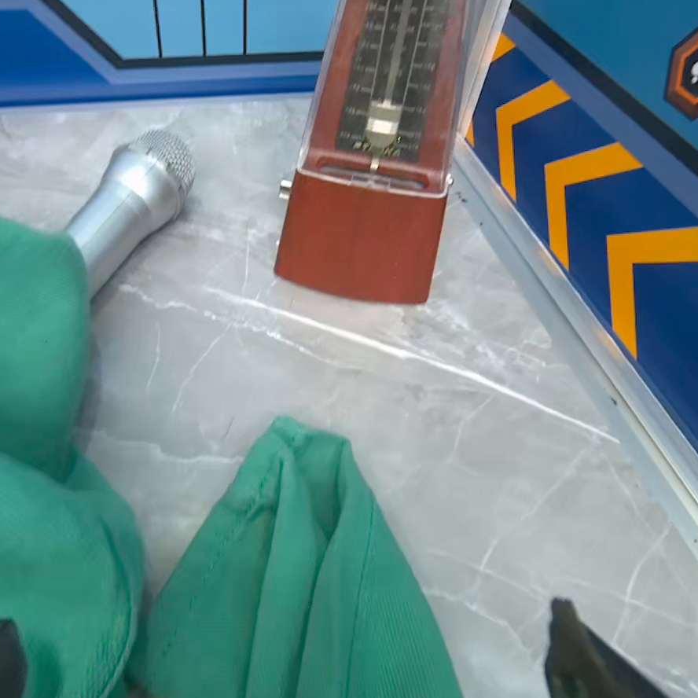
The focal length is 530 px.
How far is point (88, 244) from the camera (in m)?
0.284
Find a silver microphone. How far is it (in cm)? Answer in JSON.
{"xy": [131, 199], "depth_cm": 30.7}
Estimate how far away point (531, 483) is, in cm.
25.2
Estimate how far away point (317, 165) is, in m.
0.276
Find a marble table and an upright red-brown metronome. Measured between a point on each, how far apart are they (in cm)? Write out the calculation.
Marble table: pixel (405, 408), depth: about 27.2 cm
Upright red-brown metronome: pixel (363, 235), depth: about 28.8 cm
Offset across the image: about 8.8 cm
Depth offset = 28.8 - 27.2 = 1.6 cm
Distance = sqrt(offset across the image^2 + depth offset^2) = sqrt(8.8^2 + 1.6^2) = 8.9 cm
